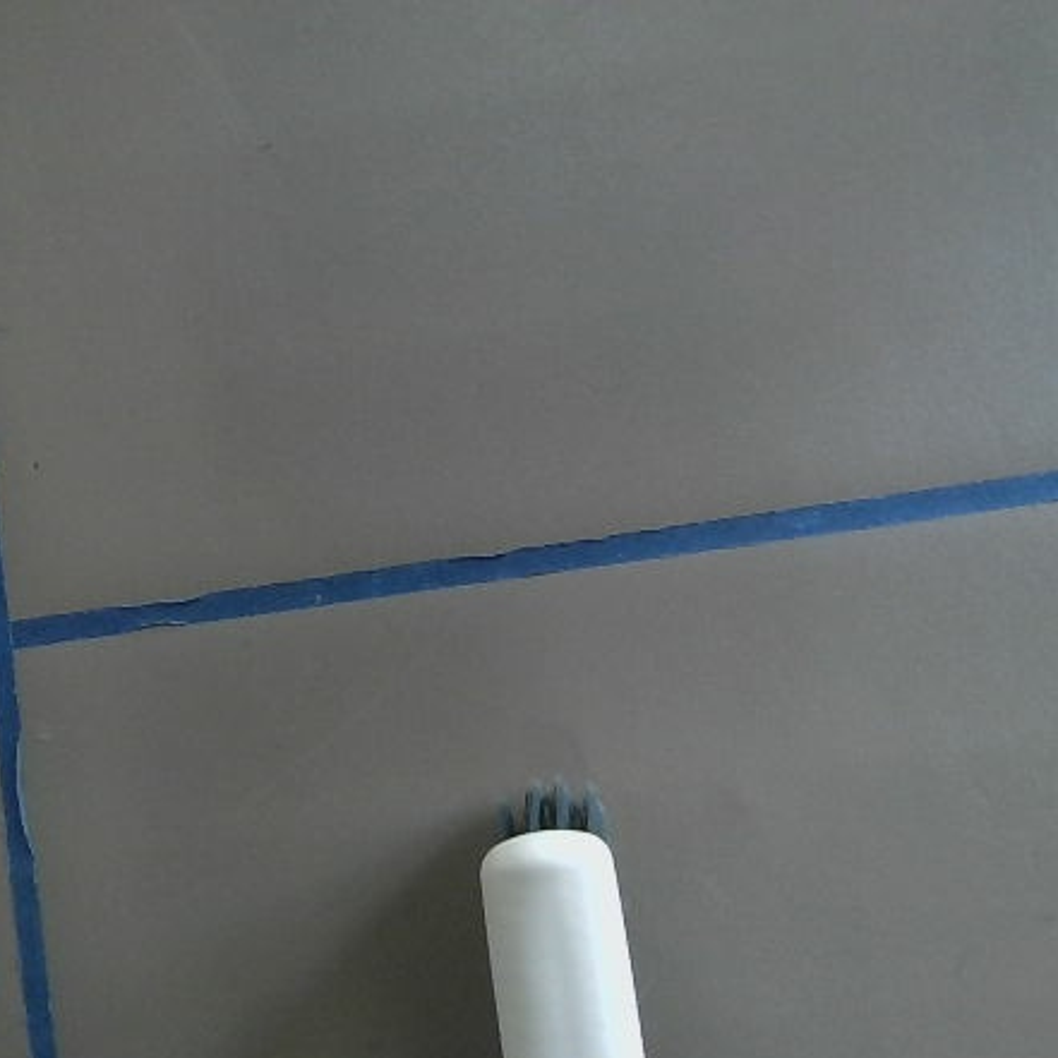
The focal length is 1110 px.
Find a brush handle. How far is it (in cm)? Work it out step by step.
Pixel: (569, 1032)
Edge pixels: (498, 1003), (631, 986)
Size in pixels = √((631 − 498)² + (1003 − 986)²) = 134 px
Actual size ≈ 3.8 cm
Distance = focal length × actual size / size in pixels = 1110 × 3.8 / 134 = 31.5 cm
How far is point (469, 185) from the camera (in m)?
0.379
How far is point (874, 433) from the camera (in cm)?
36.8
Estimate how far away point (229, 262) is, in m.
0.385
